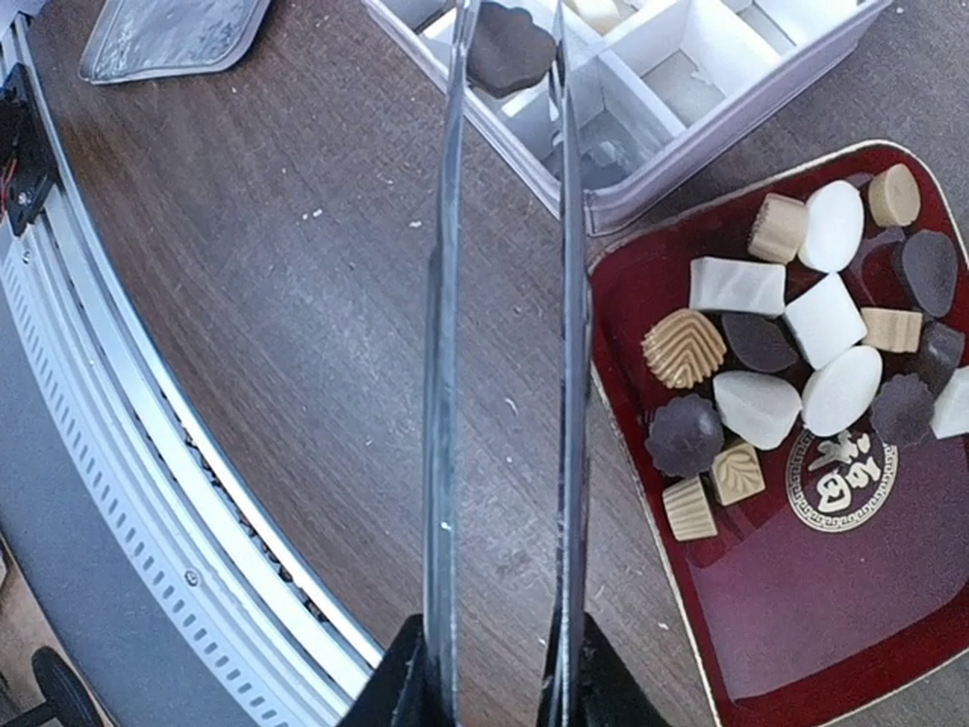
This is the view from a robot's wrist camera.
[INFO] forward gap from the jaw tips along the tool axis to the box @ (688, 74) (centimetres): 15.1
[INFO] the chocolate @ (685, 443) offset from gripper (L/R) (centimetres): right by 6.7
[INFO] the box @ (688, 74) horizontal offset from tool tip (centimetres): right by 7.9
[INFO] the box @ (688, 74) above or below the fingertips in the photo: above
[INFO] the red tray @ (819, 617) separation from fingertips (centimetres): 18.2
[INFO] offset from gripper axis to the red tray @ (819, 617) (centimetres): right by 14.7, down by 9.2
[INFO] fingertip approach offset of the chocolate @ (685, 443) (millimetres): 85
